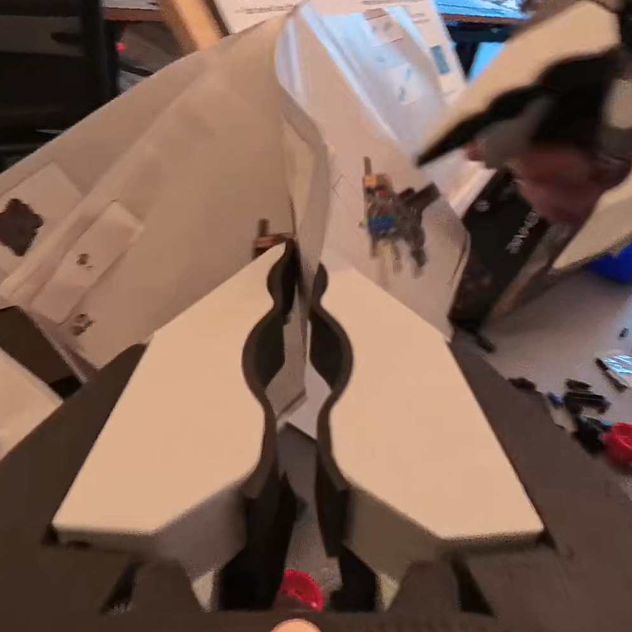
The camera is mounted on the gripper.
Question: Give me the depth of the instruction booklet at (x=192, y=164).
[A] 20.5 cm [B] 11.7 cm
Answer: [A] 20.5 cm

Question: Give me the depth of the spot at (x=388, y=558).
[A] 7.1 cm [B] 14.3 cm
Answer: [A] 7.1 cm

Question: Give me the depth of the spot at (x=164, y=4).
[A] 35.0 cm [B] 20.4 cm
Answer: [B] 20.4 cm

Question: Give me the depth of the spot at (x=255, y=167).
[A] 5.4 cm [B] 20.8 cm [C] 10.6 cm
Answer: [B] 20.8 cm

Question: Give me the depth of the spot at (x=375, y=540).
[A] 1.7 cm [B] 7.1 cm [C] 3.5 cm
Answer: [B] 7.1 cm

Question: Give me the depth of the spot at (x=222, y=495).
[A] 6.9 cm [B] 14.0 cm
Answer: [A] 6.9 cm

